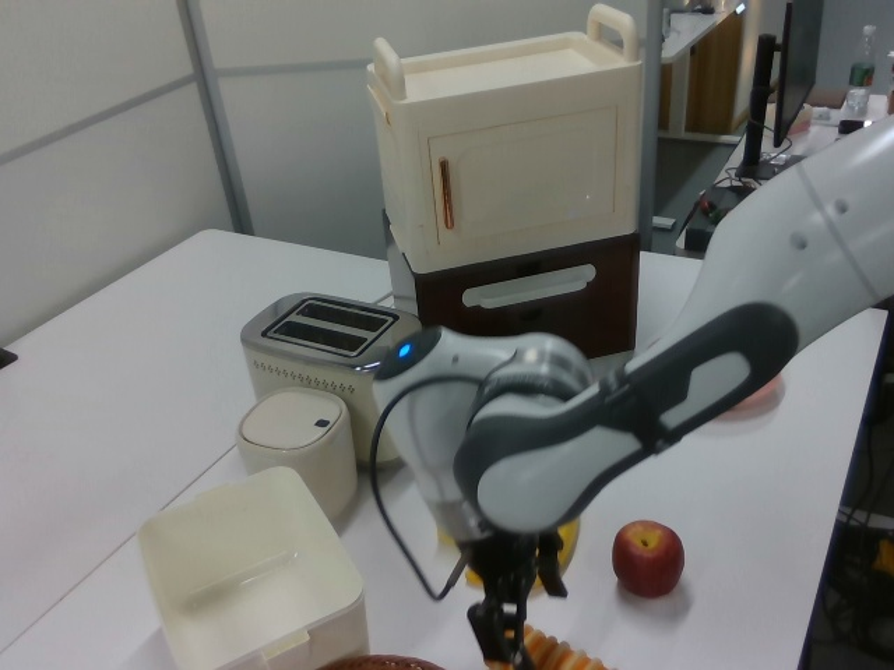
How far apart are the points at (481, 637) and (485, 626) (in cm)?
1.7
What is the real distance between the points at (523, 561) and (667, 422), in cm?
25.7
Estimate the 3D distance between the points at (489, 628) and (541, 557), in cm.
9.6
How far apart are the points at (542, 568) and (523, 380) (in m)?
0.304
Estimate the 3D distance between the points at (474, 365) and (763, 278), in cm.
23.3
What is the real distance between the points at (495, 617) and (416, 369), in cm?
25.0
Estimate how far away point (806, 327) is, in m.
0.559
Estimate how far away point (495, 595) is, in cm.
77.7
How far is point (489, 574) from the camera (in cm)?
77.1
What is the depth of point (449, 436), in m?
0.693
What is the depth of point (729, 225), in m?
0.592
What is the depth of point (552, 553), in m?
0.867
